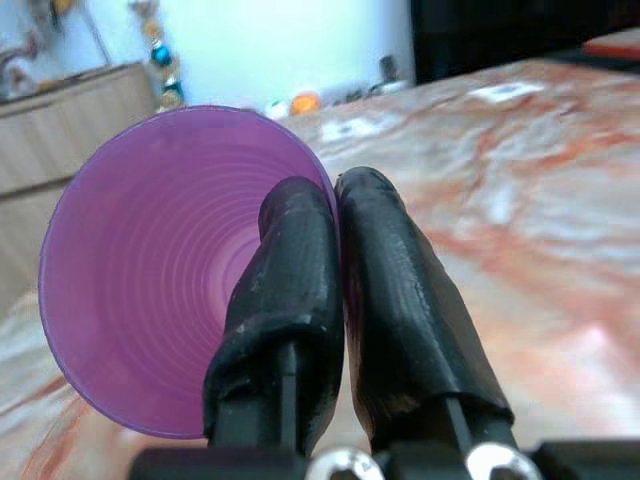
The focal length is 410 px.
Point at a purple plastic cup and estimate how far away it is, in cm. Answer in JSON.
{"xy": [152, 240], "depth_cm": 12.3}
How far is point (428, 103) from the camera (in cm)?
76.8
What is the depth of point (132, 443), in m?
0.245
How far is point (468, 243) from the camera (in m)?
0.347
